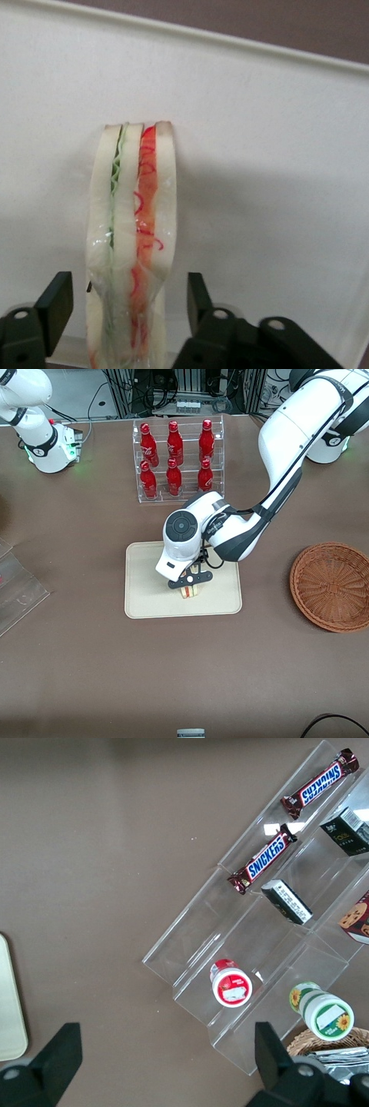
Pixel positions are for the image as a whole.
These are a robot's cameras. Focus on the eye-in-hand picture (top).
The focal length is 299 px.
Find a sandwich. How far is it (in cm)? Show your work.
Position in the image: (133, 246)
Endpoints: (85, 245), (175, 245)
Span in pixels = 175 - 85 = 90 px
True span ≈ 4.7 cm
Distance = focal length × true span / span in pixels = 299 × 4.7 / 90 = 15.6 cm
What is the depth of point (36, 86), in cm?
20.0
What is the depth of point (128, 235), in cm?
15.4
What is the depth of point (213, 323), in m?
0.107
